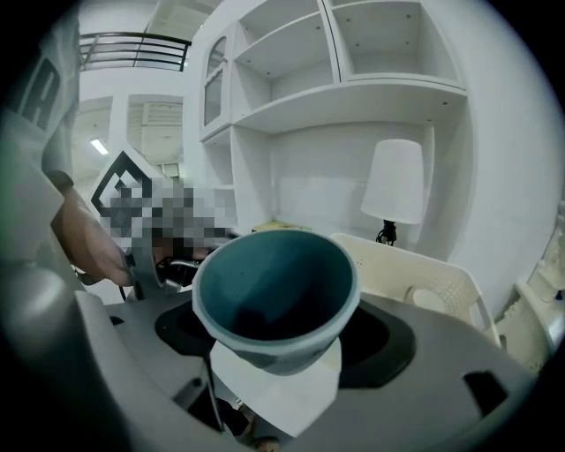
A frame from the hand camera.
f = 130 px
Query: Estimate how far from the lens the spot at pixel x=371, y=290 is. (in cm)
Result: It's roughly 31 cm from the lens.
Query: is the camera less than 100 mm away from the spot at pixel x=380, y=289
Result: No
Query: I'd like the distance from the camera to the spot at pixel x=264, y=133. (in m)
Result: Maybe 0.58 m.
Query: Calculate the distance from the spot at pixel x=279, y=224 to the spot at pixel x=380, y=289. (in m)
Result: Straight line: 0.52 m.
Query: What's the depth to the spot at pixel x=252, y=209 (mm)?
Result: Somewhere near 631 mm.
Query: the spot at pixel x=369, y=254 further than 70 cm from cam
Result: No
